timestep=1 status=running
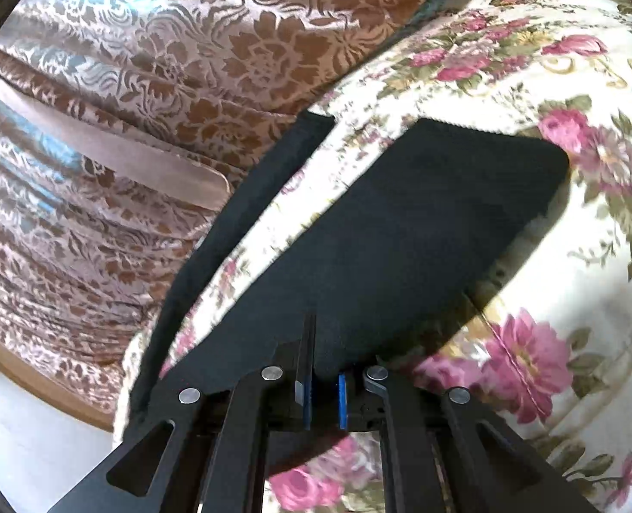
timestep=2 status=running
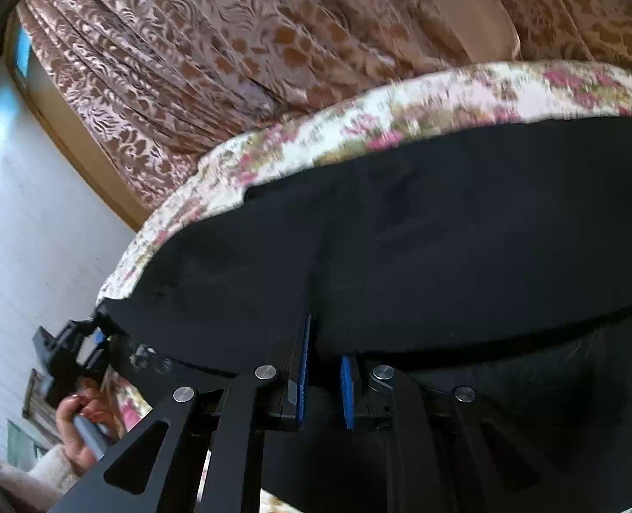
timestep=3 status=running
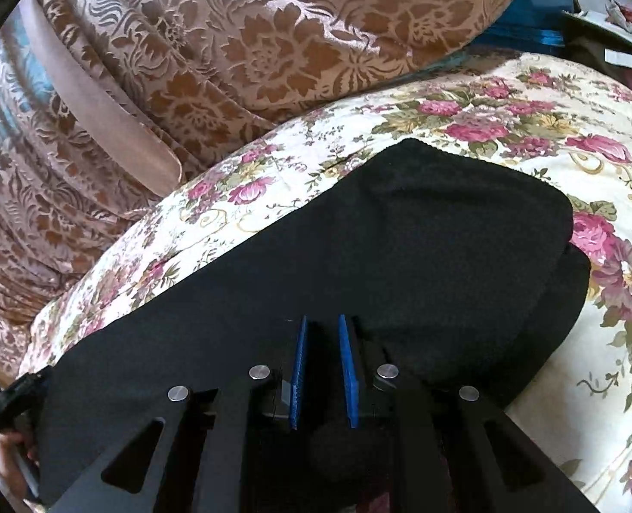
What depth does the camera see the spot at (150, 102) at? 36 centimeters.
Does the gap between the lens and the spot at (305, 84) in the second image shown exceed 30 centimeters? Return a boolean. True
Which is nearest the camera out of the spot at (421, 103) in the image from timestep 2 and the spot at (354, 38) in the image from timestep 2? The spot at (421, 103) in the image from timestep 2.
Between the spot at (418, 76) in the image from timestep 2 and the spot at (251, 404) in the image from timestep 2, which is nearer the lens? The spot at (251, 404) in the image from timestep 2.
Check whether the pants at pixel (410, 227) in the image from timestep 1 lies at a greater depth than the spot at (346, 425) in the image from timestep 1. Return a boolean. True
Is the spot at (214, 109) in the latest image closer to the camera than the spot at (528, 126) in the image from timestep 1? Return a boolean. False
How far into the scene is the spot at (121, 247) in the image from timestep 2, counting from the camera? 144 centimeters.
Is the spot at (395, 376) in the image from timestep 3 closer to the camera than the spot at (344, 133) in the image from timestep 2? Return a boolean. True
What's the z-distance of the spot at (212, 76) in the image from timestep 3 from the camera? 37 centimeters.
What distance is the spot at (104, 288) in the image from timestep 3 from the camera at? 32 centimeters.
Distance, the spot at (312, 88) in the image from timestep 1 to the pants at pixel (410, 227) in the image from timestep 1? 46 centimeters.
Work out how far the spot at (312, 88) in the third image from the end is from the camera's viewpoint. 45 centimeters.
